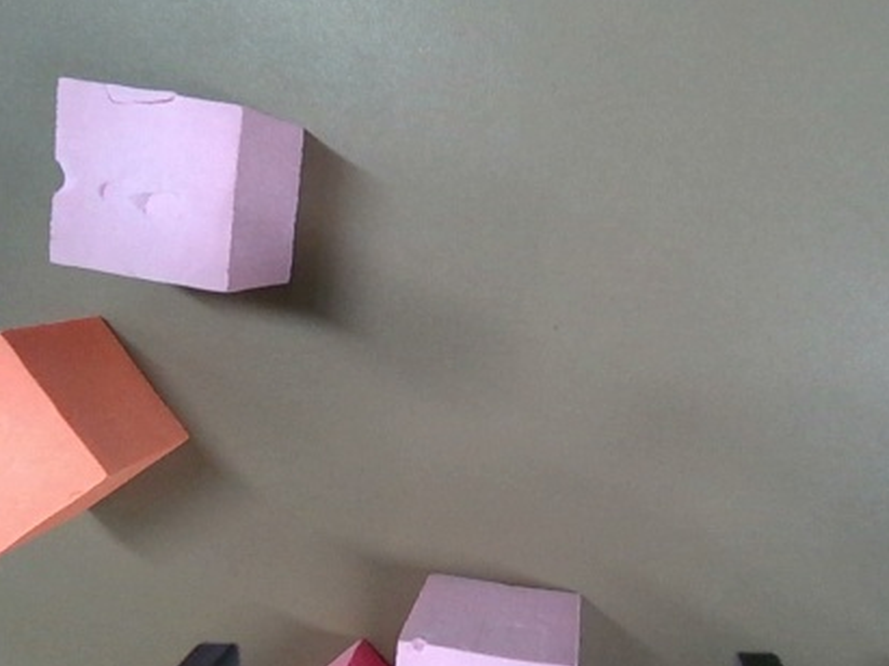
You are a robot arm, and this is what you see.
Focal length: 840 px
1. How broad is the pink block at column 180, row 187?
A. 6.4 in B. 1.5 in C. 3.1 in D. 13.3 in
C
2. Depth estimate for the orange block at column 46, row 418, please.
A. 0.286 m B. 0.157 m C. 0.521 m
A
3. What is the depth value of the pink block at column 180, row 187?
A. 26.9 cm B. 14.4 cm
A
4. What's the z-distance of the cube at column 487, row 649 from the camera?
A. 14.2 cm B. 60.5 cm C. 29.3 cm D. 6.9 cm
C
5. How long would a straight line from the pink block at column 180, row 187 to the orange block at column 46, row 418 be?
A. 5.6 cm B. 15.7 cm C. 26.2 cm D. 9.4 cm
D
